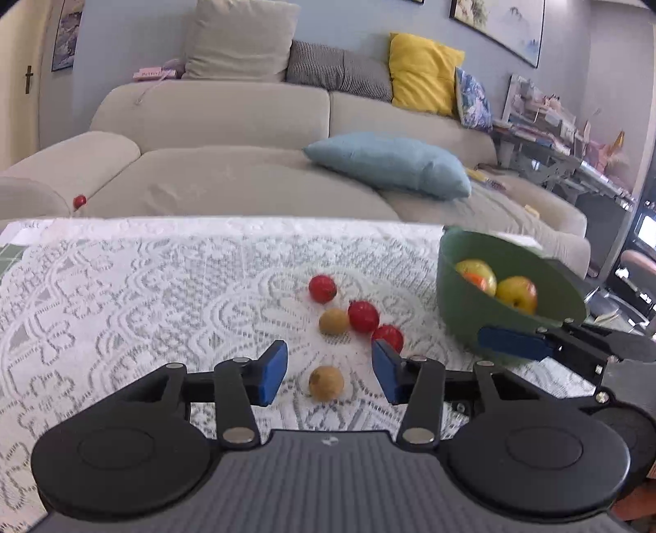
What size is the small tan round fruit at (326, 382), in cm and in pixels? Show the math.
Physical span ≈ 2.8 cm
Edges: (326, 365), (326, 402)
Span in the image = 402 - 365 = 37 px
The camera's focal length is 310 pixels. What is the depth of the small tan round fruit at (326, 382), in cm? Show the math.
Depth = focal length × physical span / span in the image = 310 × 2.8 / 37 = 23.5 cm
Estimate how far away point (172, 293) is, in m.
0.295
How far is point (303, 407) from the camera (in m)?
0.214
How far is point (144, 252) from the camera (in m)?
0.352
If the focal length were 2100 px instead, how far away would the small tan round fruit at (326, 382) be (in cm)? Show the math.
Depth = focal length × physical span / span in the image = 2100 × 2.8 / 37 = 158.9 cm
